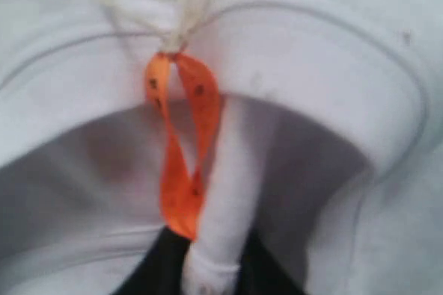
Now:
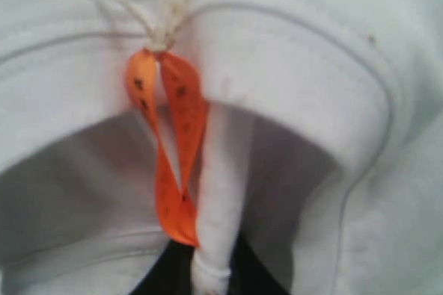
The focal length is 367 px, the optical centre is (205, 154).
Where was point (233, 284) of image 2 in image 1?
on the gripper
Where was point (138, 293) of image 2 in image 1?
on the gripper
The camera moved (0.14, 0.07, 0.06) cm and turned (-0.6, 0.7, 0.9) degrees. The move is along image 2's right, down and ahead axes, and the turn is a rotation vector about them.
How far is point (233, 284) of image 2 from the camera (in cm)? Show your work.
Match in image 1: it moves with the camera, so can't triangulate
Estimated depth ≈ 8.2 cm
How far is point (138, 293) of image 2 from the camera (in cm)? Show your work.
Match in image 1: it moves with the camera, so can't triangulate
Estimated depth ≈ 7.7 cm
